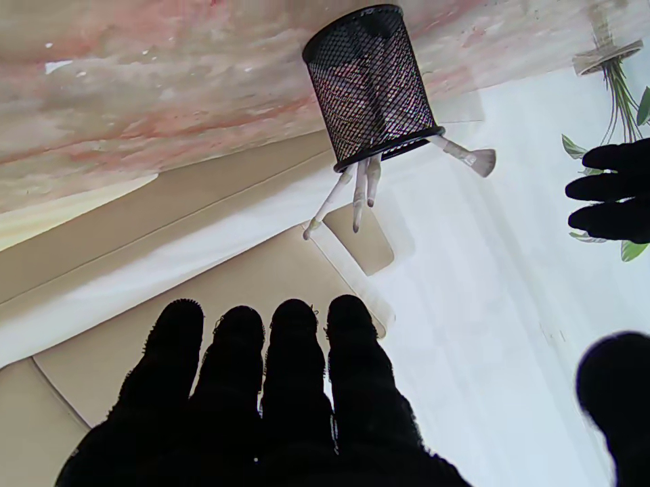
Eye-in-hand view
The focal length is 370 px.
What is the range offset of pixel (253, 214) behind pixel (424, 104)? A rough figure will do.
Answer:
around 265 mm
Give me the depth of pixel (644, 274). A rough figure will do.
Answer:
around 827 mm
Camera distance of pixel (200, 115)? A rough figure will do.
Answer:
around 349 mm
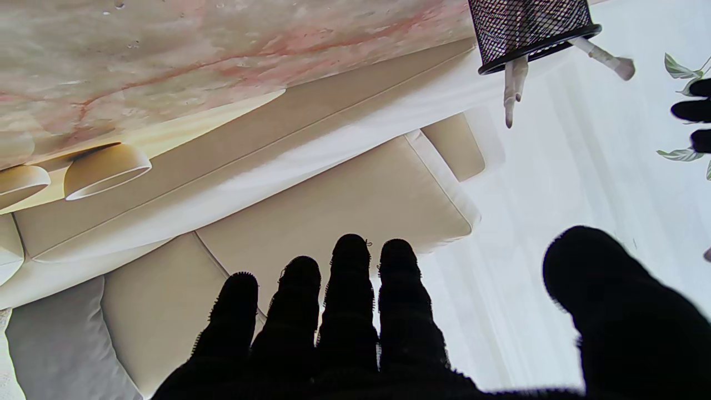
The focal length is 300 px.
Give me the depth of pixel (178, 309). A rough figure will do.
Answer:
around 479 mm
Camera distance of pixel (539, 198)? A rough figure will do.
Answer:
around 586 mm
